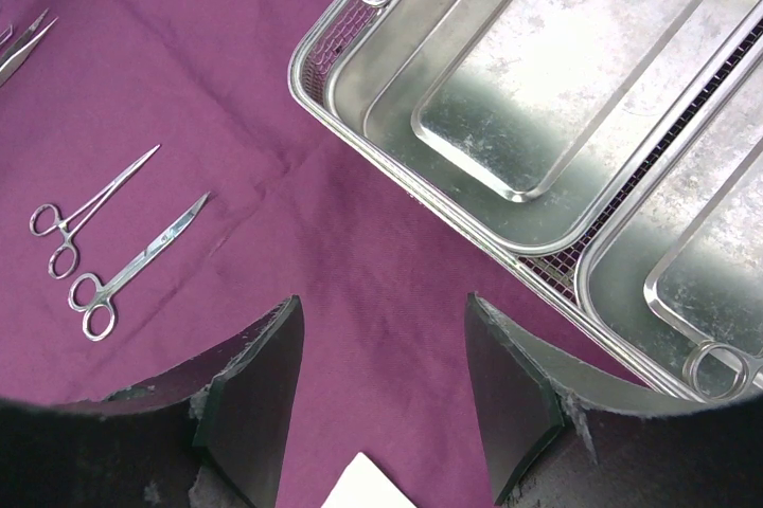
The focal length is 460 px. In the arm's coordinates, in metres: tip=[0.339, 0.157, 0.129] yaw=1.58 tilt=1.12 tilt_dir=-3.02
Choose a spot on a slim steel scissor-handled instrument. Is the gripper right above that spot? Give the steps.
Slim steel scissor-handled instrument: pixel (60, 222)
Spot straight below the gripper: (434, 327)
Error right in the image ~ -0.287 m
Error up in the image ~ 0.085 m
Image right, in the arm's axes = (cos(yaw), sin(yaw)) = (cos(1.58), sin(1.58)) = (-0.009, 1.000)
Image up, in the arm's axes = (-sin(yaw), cos(yaw)) = (-1.000, -0.009)
Move = error right * image right + error up * image up = -0.287 * (-0.009, 1.000) + 0.085 * (-1.000, -0.009) = (-0.082, -0.288) m
Goal = tip + move = (0.339, 0.157) + (-0.082, -0.288) = (0.257, -0.131) m
Distance to move = sqrt((-0.082)**2 + (-0.288)**2) = 0.299 m
Lined up (within 0.02 m)? 0.299 >= 0.02, so no
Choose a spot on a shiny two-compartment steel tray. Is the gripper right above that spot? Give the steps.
Shiny two-compartment steel tray: pixel (404, 60)
Spot straight below the gripper: (434, 327)
Error right in the image ~ -0.013 m
Error up in the image ~ 0.167 m
Image right, in the arm's axes = (cos(yaw), sin(yaw)) = (cos(1.58), sin(1.58)) = (-0.009, 1.000)
Image up, in the arm's axes = (-sin(yaw), cos(yaw)) = (-1.000, -0.009)
Move = error right * image right + error up * image up = -0.013 * (-0.009, 1.000) + 0.167 * (-1.000, -0.009) = (-0.167, -0.015) m
Goal = tip + move = (0.339, 0.157) + (-0.167, -0.015) = (0.172, 0.142) m
Distance to move = sqrt((-0.167)**2 + (-0.015)**2) = 0.168 m
Lined up (within 0.02 m)? 0.168 >= 0.02, so no
